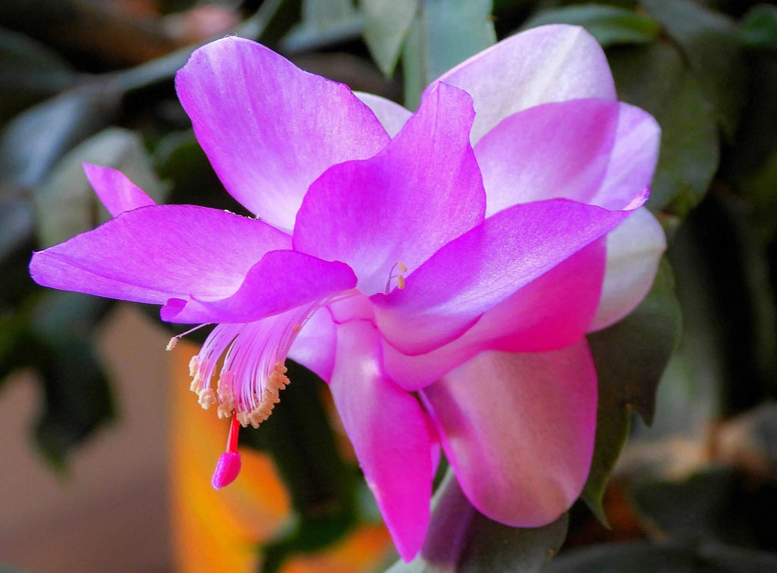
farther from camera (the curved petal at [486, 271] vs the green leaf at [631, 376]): green leaf
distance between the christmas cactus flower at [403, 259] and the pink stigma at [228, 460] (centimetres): 2.6
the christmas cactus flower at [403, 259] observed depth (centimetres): 10.1
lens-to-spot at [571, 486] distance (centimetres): 11.0
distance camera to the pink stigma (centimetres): 10.6
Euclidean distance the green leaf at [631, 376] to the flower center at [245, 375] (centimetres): 4.2
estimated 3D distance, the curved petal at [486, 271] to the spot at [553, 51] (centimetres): 2.6
